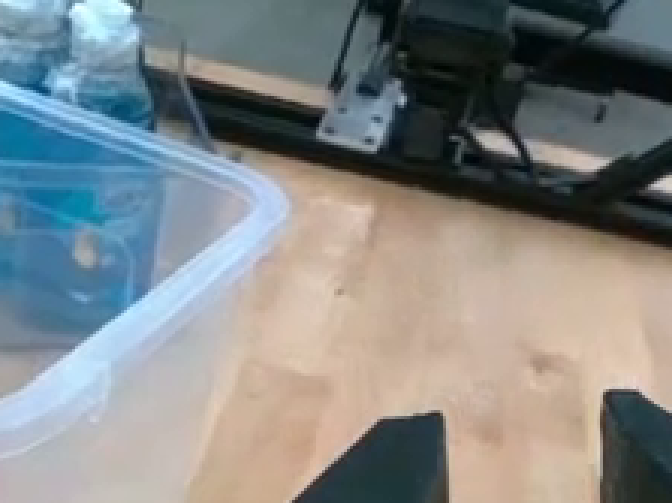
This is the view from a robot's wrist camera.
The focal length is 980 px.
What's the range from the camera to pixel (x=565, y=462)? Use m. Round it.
The camera is 0.49 metres from pixel (x=565, y=462).
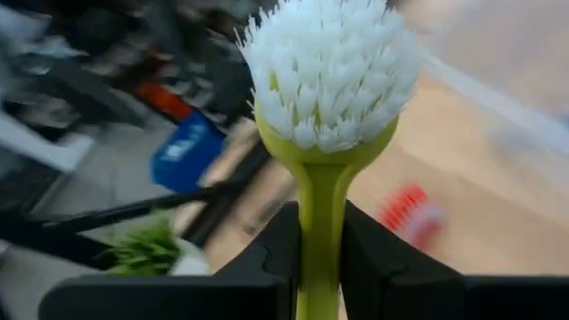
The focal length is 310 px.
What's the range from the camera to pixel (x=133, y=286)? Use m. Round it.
The camera is 0.03 metres from pixel (x=133, y=286).
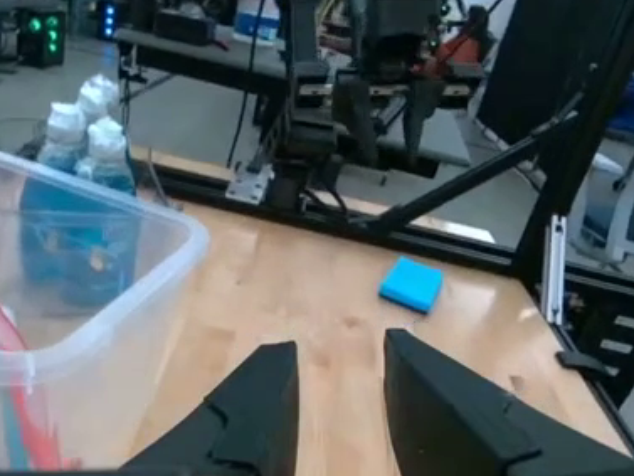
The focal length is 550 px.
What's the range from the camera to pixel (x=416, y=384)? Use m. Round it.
The camera is 0.08 metres from pixel (x=416, y=384).
